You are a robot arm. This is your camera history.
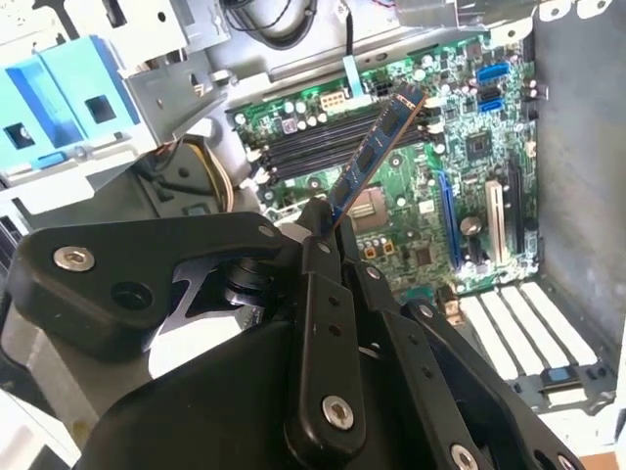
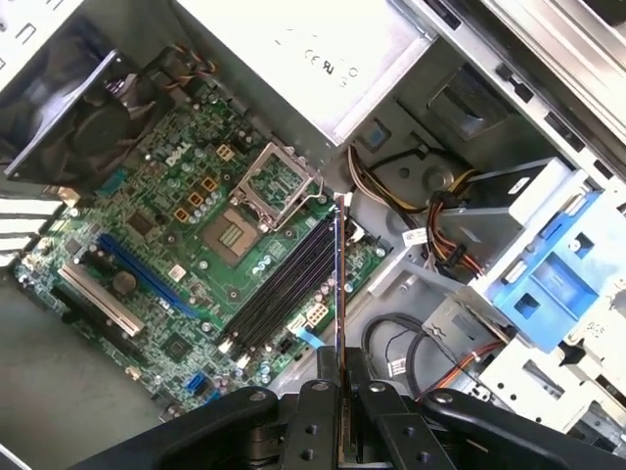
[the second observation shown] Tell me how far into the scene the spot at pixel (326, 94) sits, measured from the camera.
205 millimetres

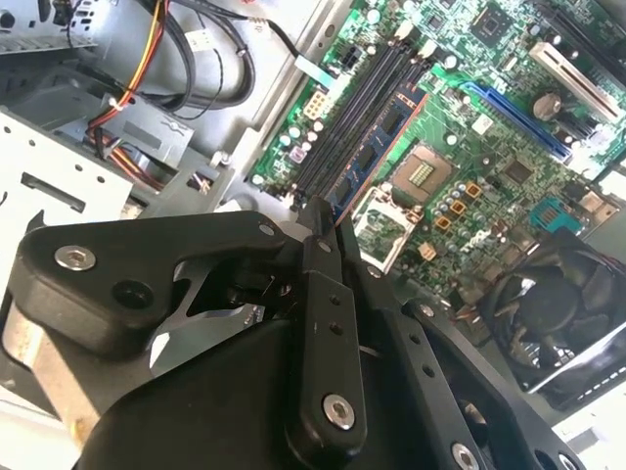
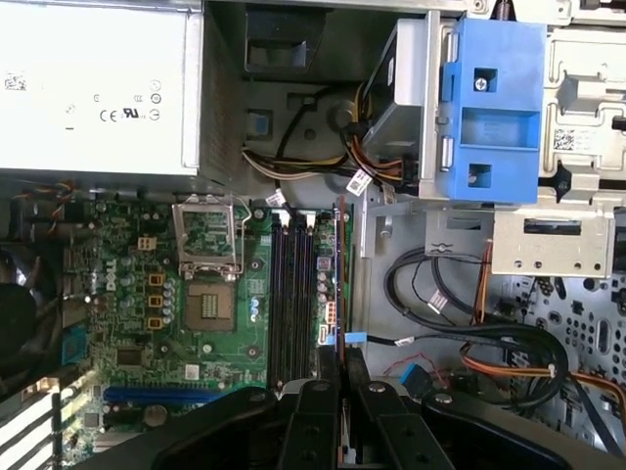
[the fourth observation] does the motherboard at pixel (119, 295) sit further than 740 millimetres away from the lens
No

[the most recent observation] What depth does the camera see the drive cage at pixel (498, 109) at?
174 millimetres

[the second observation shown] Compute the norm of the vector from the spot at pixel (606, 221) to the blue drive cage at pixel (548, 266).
37 millimetres

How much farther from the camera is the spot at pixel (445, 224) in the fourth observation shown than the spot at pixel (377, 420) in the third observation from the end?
192 millimetres

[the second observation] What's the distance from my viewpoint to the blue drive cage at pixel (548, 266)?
208 millimetres

